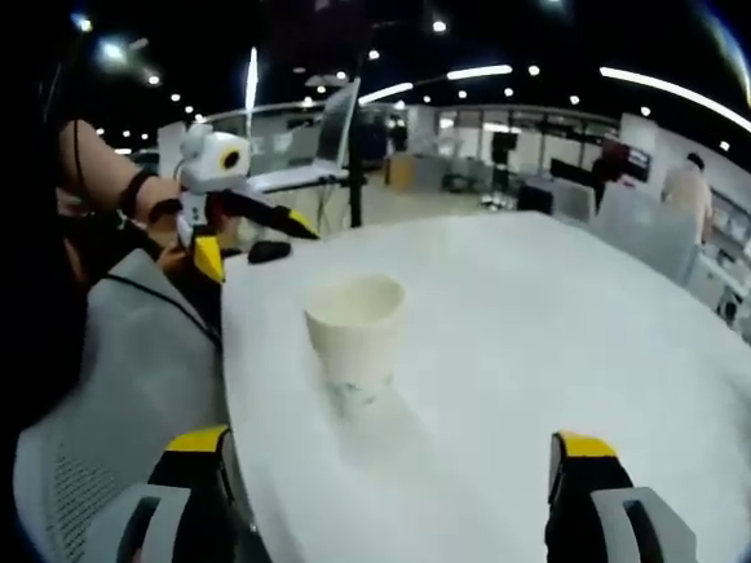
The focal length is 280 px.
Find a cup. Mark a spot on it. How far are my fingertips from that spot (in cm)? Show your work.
Where the fingertips would meet: at (411, 426), depth ≈ 12.8 cm
Cup: at (356, 335), depth ≈ 16.6 cm
Ahead = object depth - fingertip depth = 16.6 - 12.8 = 3.8 cm
Right of the fingertips ≈ -3.1 cm
Down from the fingertips ≈ -4.3 cm
Total distance = √(ahead² + right² + down²) = √(3.8² + (-3.1)² + (-4.3)²) = 6.5 cm
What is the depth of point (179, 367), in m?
0.219
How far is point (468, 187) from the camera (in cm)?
535.0
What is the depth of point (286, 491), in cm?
17.2
